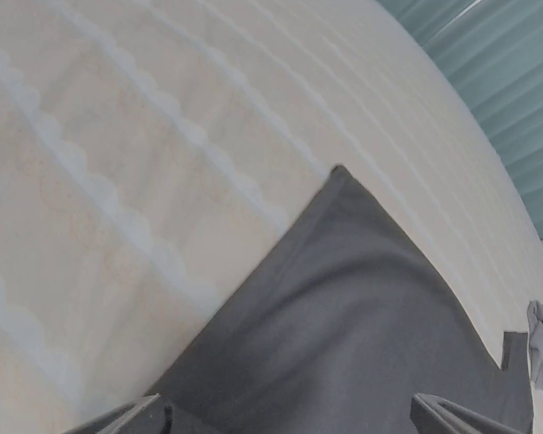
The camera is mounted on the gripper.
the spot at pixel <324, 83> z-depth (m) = 0.314
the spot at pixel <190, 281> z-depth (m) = 0.144
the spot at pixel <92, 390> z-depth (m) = 0.097
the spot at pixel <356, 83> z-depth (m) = 0.364
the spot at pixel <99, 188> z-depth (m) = 0.142
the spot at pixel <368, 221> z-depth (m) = 0.232
